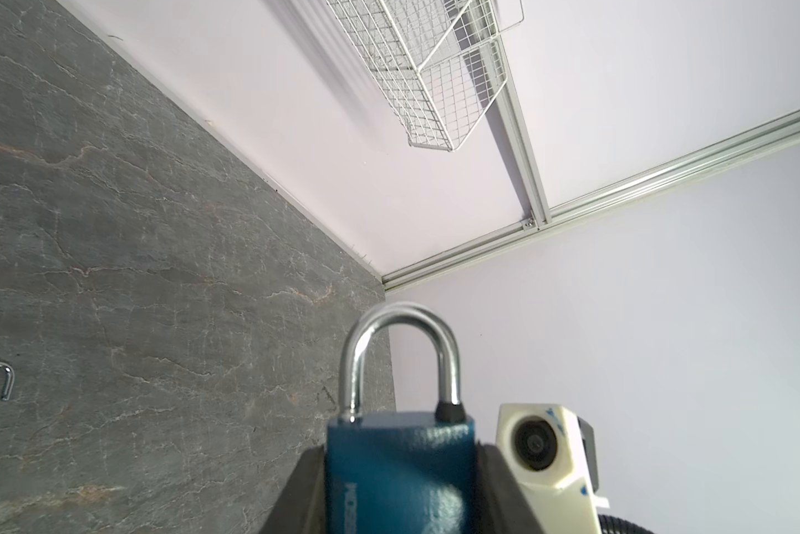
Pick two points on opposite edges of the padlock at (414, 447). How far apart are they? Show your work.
Physical size ≈ 3.5 cm
Opposite edges: (326, 448), (475, 447)
Size in the image = sqrt((475 - 326)^2 + (448 - 447)^2) = 149 px
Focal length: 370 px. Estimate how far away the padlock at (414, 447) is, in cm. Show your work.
Depth = focal length * physical size / size in the image = 370 * 3.5 / 149 = 8.7 cm
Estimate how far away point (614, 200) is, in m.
0.762
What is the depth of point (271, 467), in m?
0.432
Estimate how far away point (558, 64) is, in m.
0.525
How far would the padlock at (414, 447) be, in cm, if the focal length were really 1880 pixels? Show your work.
Depth = focal length * physical size / size in the image = 1880 * 3.5 / 149 = 44.2 cm
